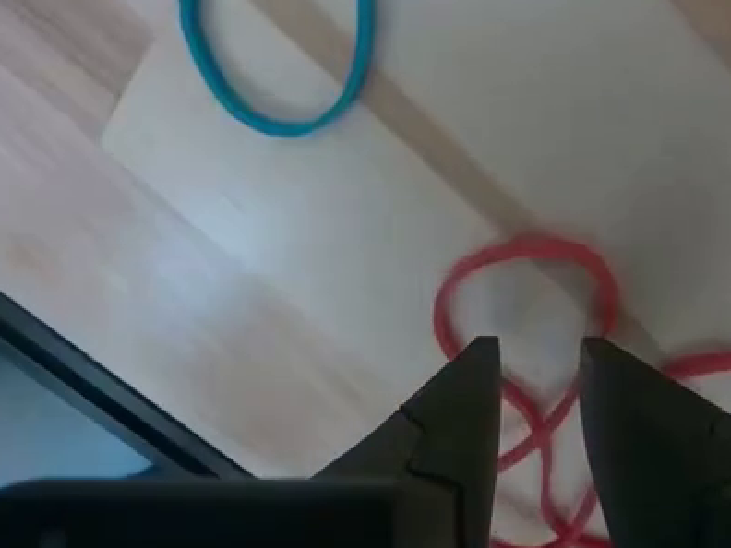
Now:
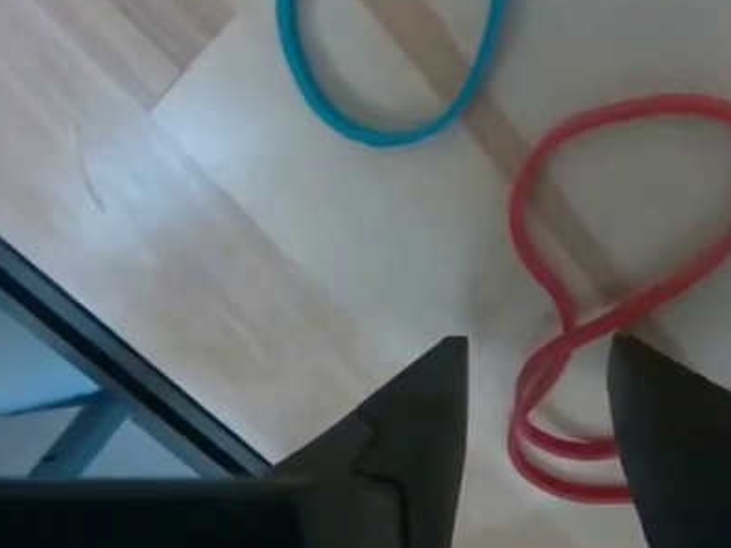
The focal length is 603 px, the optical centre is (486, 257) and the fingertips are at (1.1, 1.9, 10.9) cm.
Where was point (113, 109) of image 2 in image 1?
[74, 151]
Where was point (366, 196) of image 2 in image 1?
[293, 184]
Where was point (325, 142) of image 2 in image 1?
[250, 142]
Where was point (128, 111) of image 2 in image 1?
[85, 149]
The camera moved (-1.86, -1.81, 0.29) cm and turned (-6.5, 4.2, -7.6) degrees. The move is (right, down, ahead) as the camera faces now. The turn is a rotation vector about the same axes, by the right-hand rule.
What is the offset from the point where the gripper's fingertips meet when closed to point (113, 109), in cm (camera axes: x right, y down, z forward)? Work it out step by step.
Same point in image 1: (74, 151)
Lens distortion: small
With the camera's turn undone = (74, 151) rotated by (6.5, -4.2, 7.6) degrees = (15, 8)
Disparity in y = 8 − 109 = -101 px
Pixels from centre = 8 − 257 = -249 px
Depth = (focal length × move down − pixels from centre × move ahead) / disparity = (603 × (-1.81) − (-249) × 0.29) / (-101) = (-1091.43 − (-72.21)) / (-101) = -1019.22 / (-101) = 10.1 cm
Right of the camera = (x − centre x) × depth / focal length = (113 − 486) × 10.1 / 603 = -6.2 cm
Down from the camera = (y − centre y) × depth / focal length = (109 − 257) × 10.1 / 603 = -2.5 cm
Offset = (right, down, depth) − fingertips = (-6.2, -2.5, 10.1) − (1.1, 1.9, 10.9) = (-7.3, -4.4, -0.8) cm
Would the fingertips close on that exact spot? no
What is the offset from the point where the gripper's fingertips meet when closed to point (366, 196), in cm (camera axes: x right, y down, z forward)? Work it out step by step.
Same point in image 1: (293, 184)
Lens distortion: small
With the camera's turn undone = (293, 184) rotated by (6.5, -4.2, 7.6) degrees = (255, 81)
Disparity in y = 81 − 196 = -115 px
Pixels from centre = 81 − 257 = -176 px
Depth = (focal length × move down − pixels from centre × move ahead) / disparity = (603 × (-1.81) − (-176) × 0.29) / (-115) = (-1091.43 − (-51.04)) / (-115) = -1040.39 / (-115) = 9.0 cm
Right of the camera = (x − centre x) × depth / focal length = (366 − 486) × 9.0 / 603 = -1.8 cm
Down from the camera = (y − centre y) × depth / focal length = (196 − 257) × 9.0 / 603 = -0.9 cm
Offset = (right, down, depth) − fingertips = (-1.8, -0.9, 9.0) − (1.1, 1.9, 10.9) = (-2.9, -2.8, -1.9) cm
Would the fingertips close on that exact spot? no
